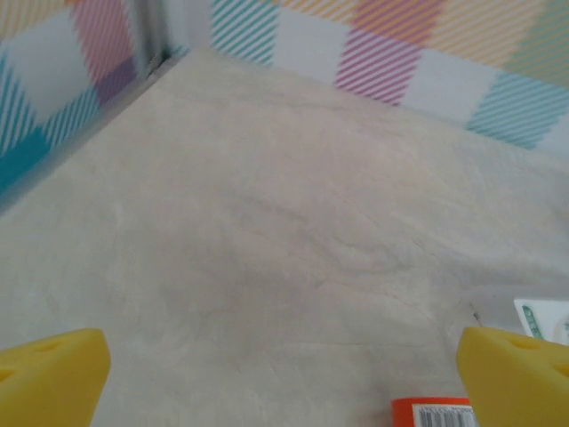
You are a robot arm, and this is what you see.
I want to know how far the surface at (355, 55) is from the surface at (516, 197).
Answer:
9.6 inches
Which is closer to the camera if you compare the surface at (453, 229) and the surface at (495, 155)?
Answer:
the surface at (453, 229)
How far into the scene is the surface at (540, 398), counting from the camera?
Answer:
2.6 inches
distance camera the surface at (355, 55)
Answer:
16.5 inches
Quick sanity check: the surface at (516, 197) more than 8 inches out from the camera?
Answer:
yes
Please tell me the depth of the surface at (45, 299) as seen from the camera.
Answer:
9.4 inches
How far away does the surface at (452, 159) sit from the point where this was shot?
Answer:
15.5 inches
